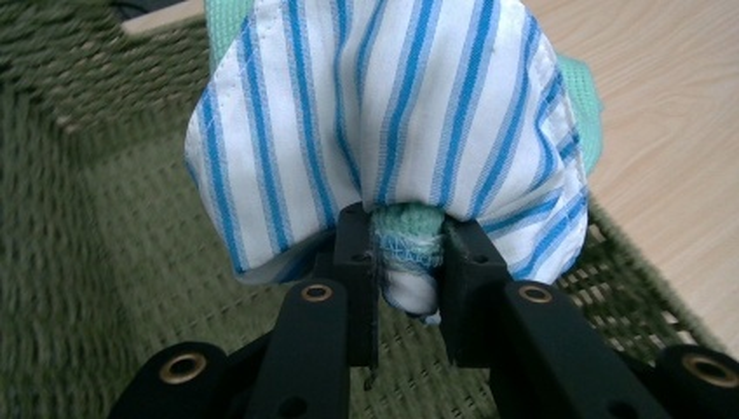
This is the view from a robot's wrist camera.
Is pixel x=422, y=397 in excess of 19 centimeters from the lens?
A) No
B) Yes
B)
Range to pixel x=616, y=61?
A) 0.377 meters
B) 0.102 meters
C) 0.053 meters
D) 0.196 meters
A)
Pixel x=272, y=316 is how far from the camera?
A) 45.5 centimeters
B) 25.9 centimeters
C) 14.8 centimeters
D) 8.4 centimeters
B)
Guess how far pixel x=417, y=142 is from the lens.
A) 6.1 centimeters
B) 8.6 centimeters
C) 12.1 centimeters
B)
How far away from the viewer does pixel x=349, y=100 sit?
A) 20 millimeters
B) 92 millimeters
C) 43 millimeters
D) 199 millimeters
B)
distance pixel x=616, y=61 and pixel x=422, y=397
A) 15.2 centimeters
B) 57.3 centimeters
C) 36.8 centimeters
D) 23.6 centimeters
C)
